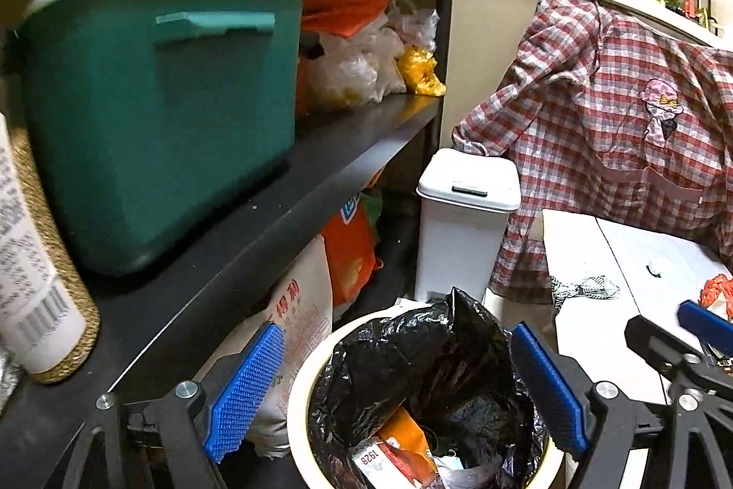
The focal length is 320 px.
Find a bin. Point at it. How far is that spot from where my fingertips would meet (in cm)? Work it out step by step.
Where the fingertips would meet: at (398, 320), depth ≈ 13.1 cm
Bin: at (471, 194), depth ≈ 55.6 cm
Forward = object depth - fingertip depth = 55.6 - 13.1 = 42.5 cm
Right of the fingertips ≈ 12.9 cm
Down from the fingertips ≈ -10.9 cm
Distance = √(forward² + right² + down²) = √(42.5² + 12.9² + (-10.9)²) = 45.7 cm
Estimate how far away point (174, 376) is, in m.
0.122
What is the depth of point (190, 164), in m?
0.154
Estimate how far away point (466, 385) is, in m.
0.374
